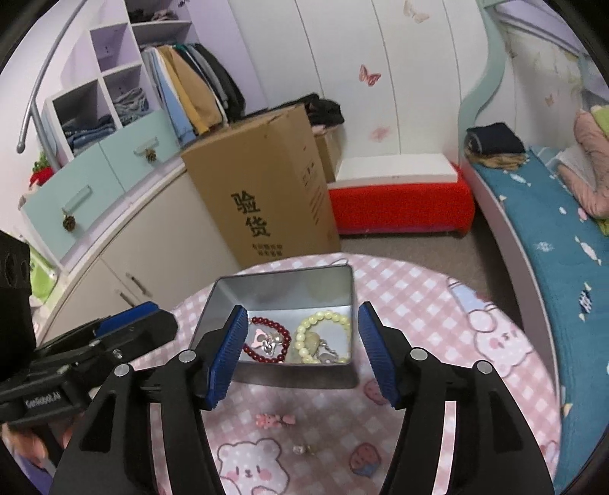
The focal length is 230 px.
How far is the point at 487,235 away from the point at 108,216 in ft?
6.123

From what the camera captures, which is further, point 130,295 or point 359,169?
point 359,169

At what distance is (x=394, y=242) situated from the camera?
4.176ft

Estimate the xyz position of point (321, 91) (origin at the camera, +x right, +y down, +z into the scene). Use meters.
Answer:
(0.121, -0.922, 1.113)

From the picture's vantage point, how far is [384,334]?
8.5cm

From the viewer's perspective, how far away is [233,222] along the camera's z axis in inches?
39.05

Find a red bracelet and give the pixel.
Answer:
(267, 324)

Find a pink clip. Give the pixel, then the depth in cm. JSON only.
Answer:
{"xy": [275, 420], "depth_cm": 17.8}

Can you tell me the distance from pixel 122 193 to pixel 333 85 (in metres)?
1.182

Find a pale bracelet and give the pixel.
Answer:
(321, 316)

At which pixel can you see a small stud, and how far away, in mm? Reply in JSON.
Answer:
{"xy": [301, 449], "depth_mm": 151}

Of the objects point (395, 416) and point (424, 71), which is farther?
point (424, 71)

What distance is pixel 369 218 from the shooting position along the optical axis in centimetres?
121.5

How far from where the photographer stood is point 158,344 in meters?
0.102

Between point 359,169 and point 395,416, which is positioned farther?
point 359,169

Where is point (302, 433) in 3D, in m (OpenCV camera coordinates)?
(0.002, 0.159, 0.165)

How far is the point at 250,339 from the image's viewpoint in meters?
0.253

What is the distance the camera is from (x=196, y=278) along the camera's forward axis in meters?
0.952

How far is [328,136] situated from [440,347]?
1.144 m

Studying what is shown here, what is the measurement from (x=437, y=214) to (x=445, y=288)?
1.037 m

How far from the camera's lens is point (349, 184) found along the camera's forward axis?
1.158m
